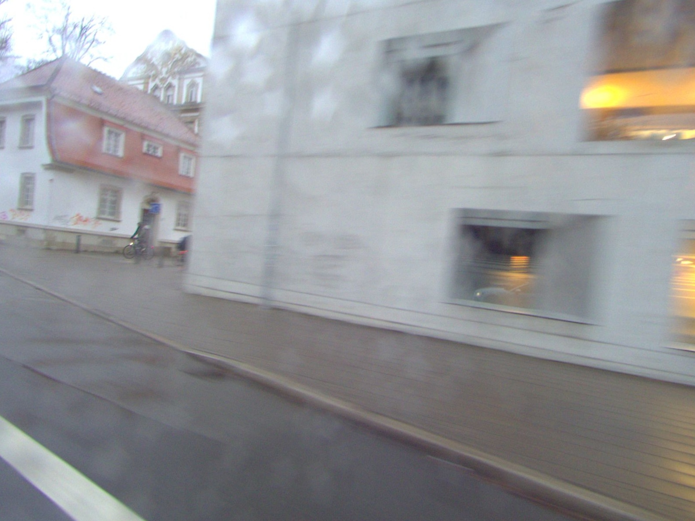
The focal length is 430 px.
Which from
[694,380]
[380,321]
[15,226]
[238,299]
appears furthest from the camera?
[15,226]

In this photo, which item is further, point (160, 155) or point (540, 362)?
point (160, 155)

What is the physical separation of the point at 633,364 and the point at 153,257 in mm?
23085

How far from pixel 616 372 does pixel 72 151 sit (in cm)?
2606

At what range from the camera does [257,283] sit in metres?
11.3

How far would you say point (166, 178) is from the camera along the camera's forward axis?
28449 millimetres

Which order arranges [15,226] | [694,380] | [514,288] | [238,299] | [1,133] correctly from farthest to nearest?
1. [1,133]
2. [15,226]
3. [238,299]
4. [514,288]
5. [694,380]

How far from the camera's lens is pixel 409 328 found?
30.5 feet

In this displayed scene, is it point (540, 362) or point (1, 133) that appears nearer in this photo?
point (540, 362)

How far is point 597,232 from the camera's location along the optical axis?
788 centimetres

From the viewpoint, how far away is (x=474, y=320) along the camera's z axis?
8707 mm

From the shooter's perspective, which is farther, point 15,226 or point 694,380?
point 15,226

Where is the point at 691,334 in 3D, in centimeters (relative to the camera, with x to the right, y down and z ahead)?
(605, 127, 755)

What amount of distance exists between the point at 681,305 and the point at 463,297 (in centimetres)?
376

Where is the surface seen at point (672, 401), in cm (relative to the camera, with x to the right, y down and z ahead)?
(463, 194, 608)

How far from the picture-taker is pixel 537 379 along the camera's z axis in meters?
6.56

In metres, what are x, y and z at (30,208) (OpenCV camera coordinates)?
(-17.38, -2.75, 23.46)

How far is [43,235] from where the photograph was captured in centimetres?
2237

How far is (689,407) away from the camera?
5853 millimetres

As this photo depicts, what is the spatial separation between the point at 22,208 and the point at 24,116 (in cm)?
496

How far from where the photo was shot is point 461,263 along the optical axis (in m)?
9.44

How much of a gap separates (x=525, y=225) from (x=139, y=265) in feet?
56.1

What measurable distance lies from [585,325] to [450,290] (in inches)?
101
